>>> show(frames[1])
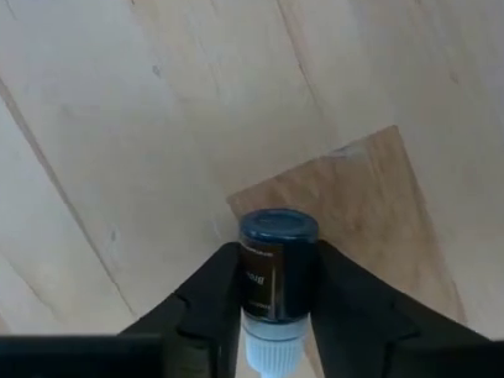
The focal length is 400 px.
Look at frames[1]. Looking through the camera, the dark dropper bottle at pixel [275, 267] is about 0.089 m away.
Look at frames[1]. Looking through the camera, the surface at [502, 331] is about 0.104 m away.
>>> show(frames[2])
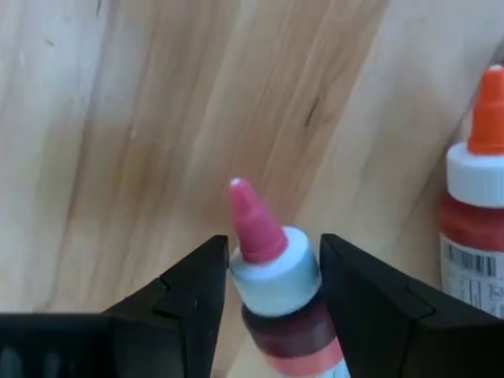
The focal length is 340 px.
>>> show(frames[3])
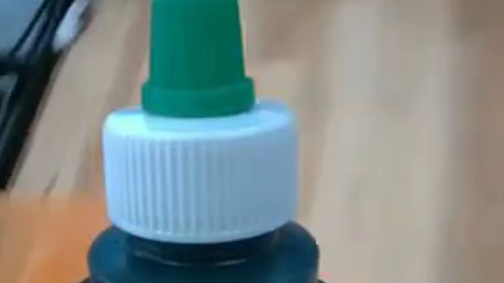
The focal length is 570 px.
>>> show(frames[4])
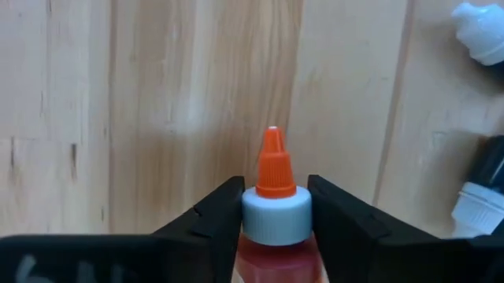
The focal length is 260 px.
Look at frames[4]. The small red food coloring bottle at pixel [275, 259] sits 0.088 m from the camera.
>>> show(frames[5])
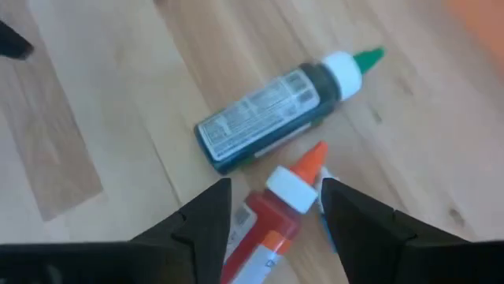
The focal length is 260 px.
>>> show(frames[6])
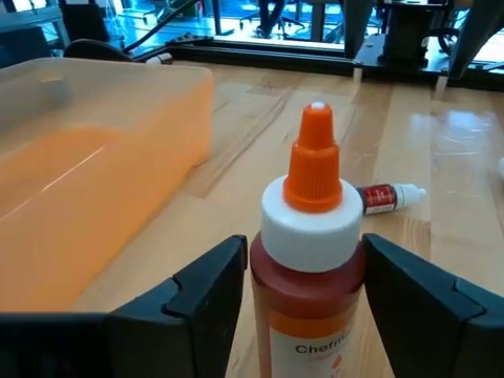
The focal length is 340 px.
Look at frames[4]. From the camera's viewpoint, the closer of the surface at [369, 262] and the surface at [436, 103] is the surface at [369, 262].
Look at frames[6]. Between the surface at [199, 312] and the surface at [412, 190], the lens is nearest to the surface at [199, 312].
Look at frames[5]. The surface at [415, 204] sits 0.154 m from the camera.
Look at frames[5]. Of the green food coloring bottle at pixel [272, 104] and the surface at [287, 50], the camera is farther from the surface at [287, 50].
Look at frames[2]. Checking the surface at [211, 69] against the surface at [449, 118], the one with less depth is the surface at [211, 69].
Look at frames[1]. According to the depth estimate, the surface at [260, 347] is 0.097 m from the camera.
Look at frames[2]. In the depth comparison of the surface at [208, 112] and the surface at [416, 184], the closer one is the surface at [208, 112].
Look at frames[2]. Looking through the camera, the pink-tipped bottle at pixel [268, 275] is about 0.101 m away.
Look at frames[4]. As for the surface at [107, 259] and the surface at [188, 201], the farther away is the surface at [188, 201].
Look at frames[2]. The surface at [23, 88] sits 0.094 m from the camera.
